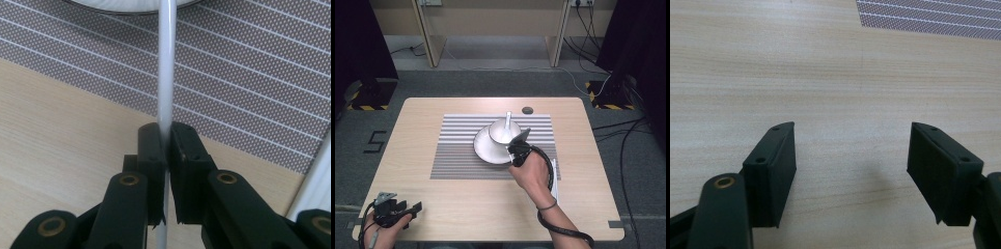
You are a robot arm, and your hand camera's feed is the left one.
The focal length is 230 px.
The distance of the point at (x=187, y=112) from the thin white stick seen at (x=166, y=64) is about 73mm.
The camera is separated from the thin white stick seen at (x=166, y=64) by 88mm.
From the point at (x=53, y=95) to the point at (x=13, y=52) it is 41mm.
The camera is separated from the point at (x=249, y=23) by 153mm.
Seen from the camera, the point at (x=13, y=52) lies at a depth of 152mm.
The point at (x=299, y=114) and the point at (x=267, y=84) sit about 29mm from each other.
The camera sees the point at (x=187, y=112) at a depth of 158mm.
